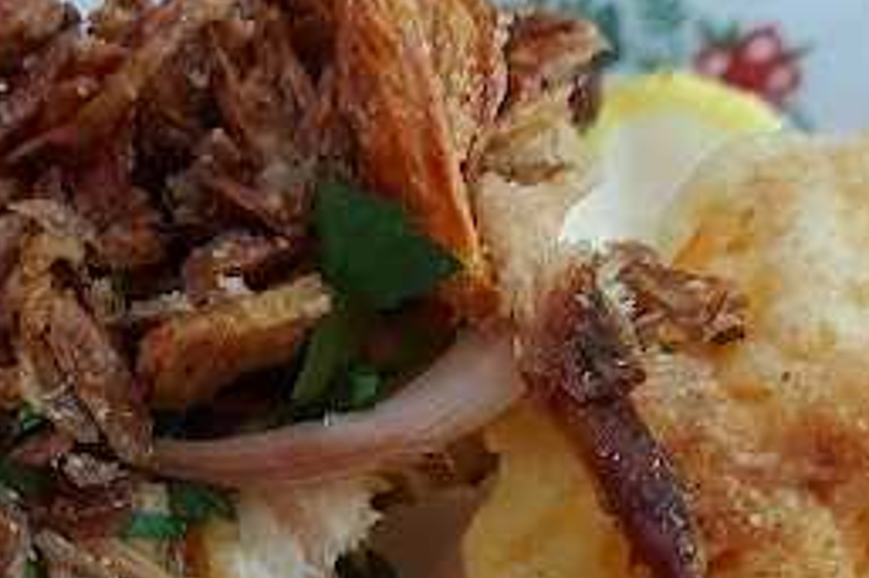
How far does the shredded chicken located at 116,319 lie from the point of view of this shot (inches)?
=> approximately 11.5 in
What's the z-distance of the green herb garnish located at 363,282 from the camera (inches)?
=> approximately 11.4 in
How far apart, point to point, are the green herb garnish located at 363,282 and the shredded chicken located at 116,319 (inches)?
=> approximately 0.9 in
